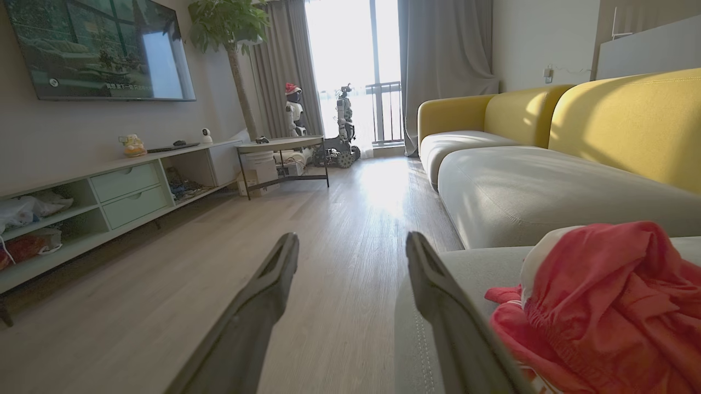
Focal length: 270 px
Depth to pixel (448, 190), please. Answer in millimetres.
1335 millimetres.
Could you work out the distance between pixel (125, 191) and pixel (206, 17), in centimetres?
195 centimetres.
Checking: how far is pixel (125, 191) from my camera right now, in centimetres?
148 centimetres.
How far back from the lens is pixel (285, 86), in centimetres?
333 centimetres.
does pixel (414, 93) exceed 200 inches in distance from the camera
No.
